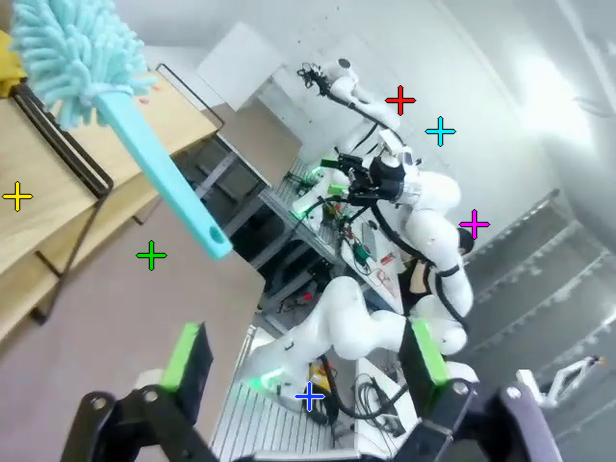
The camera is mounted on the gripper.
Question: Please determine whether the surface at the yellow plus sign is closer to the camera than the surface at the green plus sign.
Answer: yes

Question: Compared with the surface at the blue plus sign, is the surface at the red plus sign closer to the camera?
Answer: no

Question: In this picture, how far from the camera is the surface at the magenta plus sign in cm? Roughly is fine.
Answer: around 481 cm

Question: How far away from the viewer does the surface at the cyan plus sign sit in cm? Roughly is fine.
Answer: around 411 cm

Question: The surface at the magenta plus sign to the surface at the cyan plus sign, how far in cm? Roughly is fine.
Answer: around 160 cm

